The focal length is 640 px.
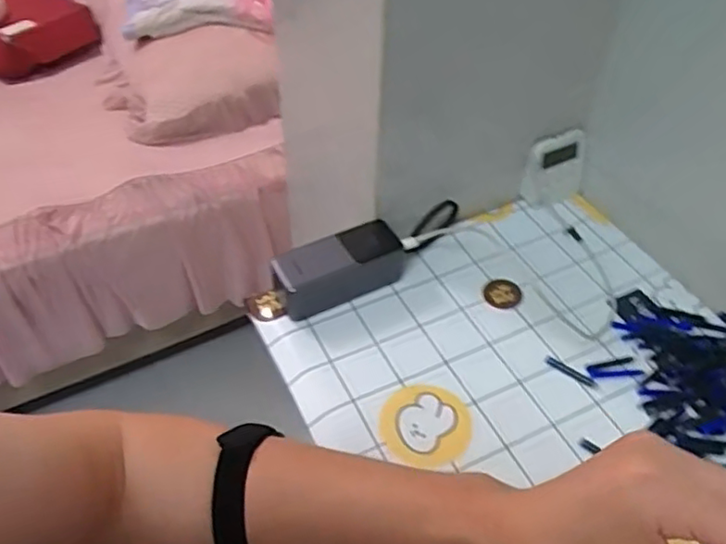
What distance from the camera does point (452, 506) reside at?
0.332m

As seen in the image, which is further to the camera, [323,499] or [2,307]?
[2,307]

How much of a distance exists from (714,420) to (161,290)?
933 mm

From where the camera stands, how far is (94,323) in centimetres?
115.9

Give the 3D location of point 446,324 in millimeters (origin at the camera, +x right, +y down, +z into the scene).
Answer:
(83, 52, 637)

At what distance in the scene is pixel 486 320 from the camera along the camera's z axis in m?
0.641

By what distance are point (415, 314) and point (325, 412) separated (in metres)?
0.143

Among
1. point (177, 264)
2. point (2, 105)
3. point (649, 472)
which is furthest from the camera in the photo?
point (2, 105)

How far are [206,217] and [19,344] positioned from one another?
40.5 centimetres

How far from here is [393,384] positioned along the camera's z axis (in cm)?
58.6

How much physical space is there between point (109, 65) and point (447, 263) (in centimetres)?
103.5

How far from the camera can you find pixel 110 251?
3.520 feet

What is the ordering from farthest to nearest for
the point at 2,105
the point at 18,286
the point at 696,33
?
the point at 2,105, the point at 18,286, the point at 696,33

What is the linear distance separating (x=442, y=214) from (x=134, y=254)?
64.5 centimetres

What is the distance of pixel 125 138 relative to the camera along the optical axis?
1225mm

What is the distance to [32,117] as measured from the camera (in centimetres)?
133.9

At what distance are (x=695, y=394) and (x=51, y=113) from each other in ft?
4.343

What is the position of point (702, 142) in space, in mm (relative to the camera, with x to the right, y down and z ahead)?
(327, -126, 629)

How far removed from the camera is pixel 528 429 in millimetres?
565

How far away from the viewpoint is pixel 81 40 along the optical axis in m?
1.427

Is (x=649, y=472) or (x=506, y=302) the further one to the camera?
(x=506, y=302)

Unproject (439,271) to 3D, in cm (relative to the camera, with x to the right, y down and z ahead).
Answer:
(8.1, 0.0, 68.1)

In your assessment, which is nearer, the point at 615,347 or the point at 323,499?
the point at 323,499
